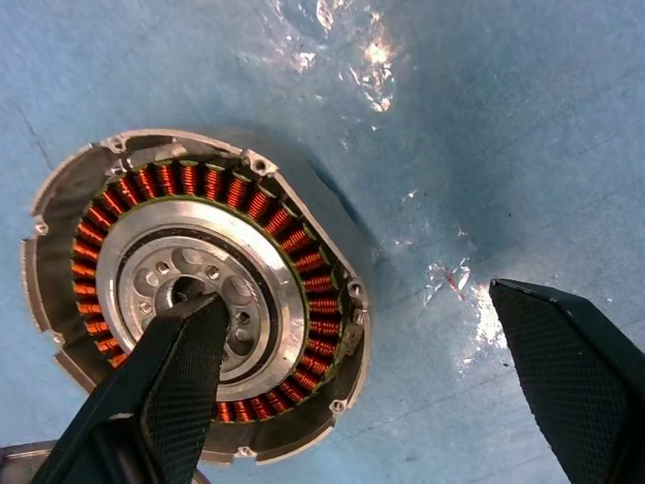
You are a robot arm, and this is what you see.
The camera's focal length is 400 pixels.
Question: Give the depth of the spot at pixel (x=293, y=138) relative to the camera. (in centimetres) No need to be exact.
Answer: About 11 centimetres.

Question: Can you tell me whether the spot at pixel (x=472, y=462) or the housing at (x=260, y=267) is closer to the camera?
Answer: The closer one is the housing at (x=260, y=267).

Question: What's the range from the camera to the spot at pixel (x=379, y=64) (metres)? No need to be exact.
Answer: Looks like 0.10 metres.

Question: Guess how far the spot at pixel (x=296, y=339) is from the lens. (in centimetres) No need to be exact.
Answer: Around 10 centimetres.

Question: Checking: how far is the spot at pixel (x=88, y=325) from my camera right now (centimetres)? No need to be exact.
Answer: It's about 12 centimetres away.

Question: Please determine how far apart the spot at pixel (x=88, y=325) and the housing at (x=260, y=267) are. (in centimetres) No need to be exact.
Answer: That's roughly 6 centimetres.

